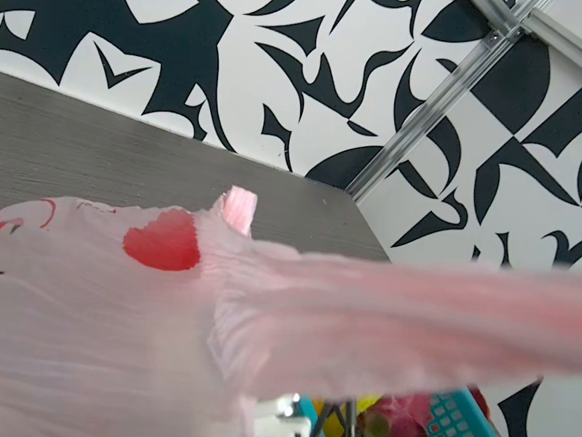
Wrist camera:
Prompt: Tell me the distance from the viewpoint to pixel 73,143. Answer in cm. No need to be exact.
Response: 50 cm.

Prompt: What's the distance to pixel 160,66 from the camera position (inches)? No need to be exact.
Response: 24 in.

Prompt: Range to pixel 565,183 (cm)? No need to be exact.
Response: 78 cm.

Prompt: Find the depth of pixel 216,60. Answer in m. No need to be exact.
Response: 0.66 m.

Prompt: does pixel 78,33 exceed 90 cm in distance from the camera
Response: No.

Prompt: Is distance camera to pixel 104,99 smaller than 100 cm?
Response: Yes.

